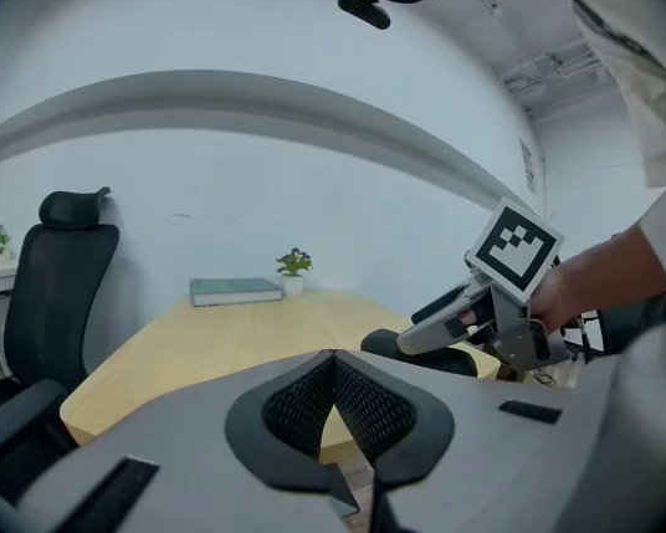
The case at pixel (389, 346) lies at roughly 0.232 metres from the camera.
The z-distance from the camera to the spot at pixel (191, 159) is 0.533 metres.
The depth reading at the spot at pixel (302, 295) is 0.633 metres.
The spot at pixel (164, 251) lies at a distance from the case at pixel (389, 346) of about 0.768 metres.
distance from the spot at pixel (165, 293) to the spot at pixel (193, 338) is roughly 0.475 metres
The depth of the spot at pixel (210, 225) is 0.596 metres.
